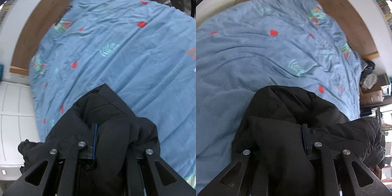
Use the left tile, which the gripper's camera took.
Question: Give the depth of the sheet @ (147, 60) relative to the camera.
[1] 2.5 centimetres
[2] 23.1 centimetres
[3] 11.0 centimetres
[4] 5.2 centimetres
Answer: [2] 23.1 centimetres

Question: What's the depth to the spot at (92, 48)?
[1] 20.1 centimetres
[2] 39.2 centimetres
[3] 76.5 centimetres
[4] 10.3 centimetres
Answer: [2] 39.2 centimetres

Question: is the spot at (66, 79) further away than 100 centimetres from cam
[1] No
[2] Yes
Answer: [1] No

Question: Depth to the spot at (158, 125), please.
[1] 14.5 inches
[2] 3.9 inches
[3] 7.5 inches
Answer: [3] 7.5 inches

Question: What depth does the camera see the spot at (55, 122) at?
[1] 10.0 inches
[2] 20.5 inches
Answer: [2] 20.5 inches

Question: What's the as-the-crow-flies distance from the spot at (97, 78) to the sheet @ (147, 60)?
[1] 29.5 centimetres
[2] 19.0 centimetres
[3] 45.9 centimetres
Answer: [2] 19.0 centimetres

